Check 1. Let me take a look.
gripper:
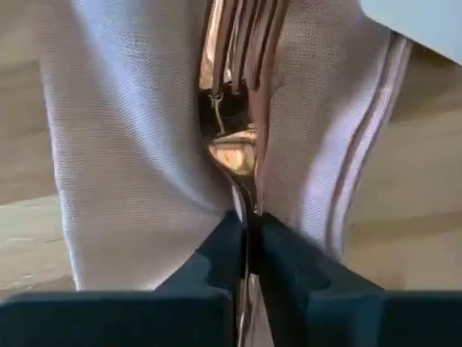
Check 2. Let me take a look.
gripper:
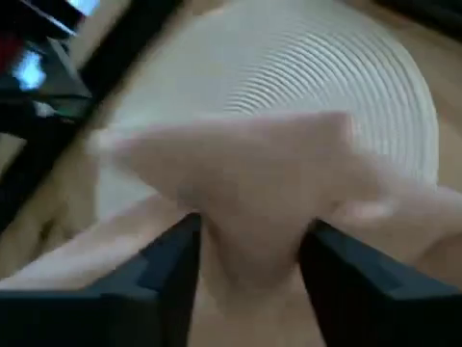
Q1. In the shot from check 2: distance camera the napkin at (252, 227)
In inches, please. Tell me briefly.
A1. 4.1 inches from the camera.

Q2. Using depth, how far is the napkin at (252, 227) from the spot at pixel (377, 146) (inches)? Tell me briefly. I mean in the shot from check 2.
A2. Just about 7.4 inches.

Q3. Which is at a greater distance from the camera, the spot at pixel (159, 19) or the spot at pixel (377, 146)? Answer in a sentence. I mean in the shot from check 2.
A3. The spot at pixel (159, 19) sits farther back.

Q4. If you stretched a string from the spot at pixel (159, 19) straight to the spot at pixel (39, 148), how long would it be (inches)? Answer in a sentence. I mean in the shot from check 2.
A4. They're about 10.2 inches apart.

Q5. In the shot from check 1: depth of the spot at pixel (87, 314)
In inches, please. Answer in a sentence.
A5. That's 1.3 inches.

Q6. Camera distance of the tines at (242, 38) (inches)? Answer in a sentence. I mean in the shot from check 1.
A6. The tines at (242, 38) sit about 3.4 inches away.

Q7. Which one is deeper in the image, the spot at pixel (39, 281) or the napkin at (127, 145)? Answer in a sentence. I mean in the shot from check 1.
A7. The more distant is the spot at pixel (39, 281).

